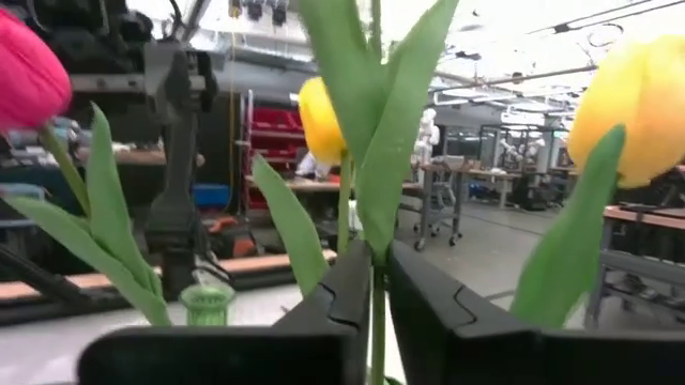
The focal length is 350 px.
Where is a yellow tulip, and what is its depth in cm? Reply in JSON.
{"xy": [634, 96], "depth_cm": 9.6}
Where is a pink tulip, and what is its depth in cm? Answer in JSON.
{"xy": [34, 76], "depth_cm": 12.8}
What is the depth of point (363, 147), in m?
0.098
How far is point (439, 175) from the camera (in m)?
4.460
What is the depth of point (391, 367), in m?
0.446
